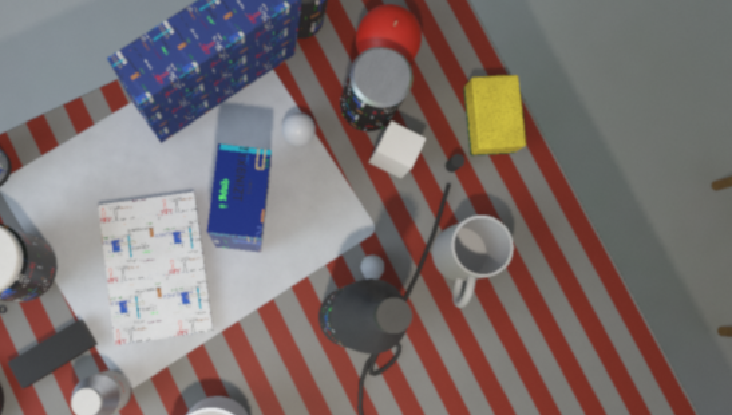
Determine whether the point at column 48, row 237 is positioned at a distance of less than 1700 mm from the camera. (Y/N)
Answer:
Y
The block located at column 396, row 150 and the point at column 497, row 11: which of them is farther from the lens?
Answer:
The point at column 497, row 11, I'd say.
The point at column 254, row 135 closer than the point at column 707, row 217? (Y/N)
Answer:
Y
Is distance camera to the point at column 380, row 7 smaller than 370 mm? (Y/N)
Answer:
N
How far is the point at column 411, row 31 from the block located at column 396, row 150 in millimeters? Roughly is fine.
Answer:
roughly 149 mm
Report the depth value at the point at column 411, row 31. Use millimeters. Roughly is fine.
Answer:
Its depth is about 859 mm.
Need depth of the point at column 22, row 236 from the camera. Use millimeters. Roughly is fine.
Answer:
The camera is 711 mm from the point at column 22, row 236.
